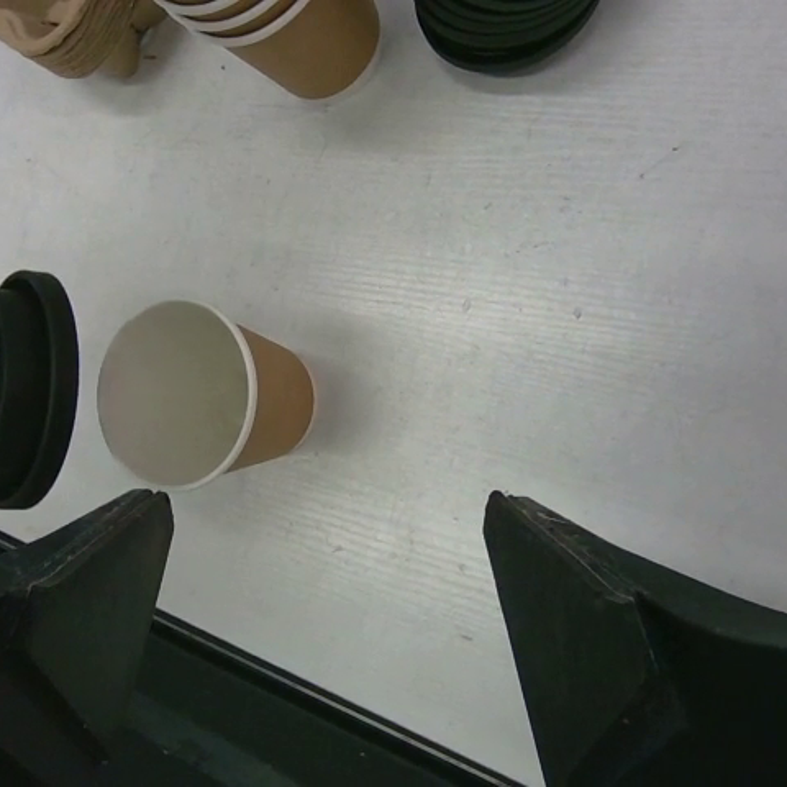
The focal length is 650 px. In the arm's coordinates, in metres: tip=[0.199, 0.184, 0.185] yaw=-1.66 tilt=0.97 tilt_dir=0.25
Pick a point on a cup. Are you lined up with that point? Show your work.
Cup: pixel (205, 400)
Spot straight below the gripper: (486, 439)
Offset right in the image ≈ -0.157 m
Offset up in the image ≈ 0.019 m
Image right, in the arm's axes = (cos(yaw), sin(yaw)) = (cos(-1.66), sin(-1.66)) = (-0.089, -0.996)
Image up, in the arm's axes = (-sin(yaw), cos(yaw)) = (0.996, -0.089)
Move = offset right × image right + offset up × image up = -0.157 × (-0.089, -0.996) + 0.019 × (0.996, -0.089) = (0.033, 0.155) m
Goal = tip + move = (0.199, 0.184) + (0.033, 0.155) = (0.232, 0.339) m
Length of the move = √(0.033² + 0.155²) = 0.158 m
Lined up (within 0.02 m)? 0.158 ≥ 0.02, so no
